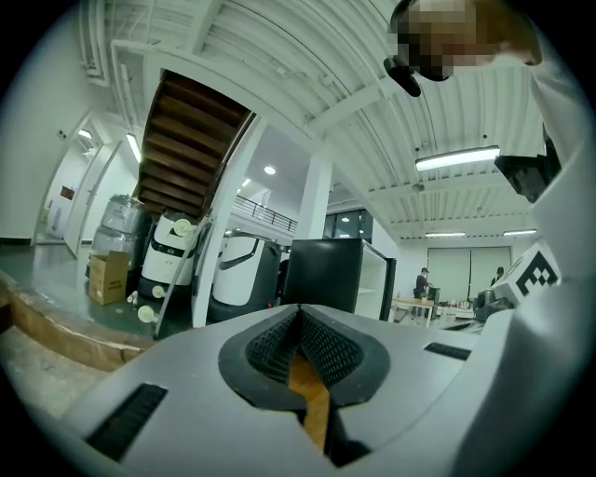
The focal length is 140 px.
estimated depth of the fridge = 0.693 m.
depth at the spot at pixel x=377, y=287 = 1.002 m.
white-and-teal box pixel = Not in this picture.
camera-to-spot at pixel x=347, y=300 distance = 0.596 m.
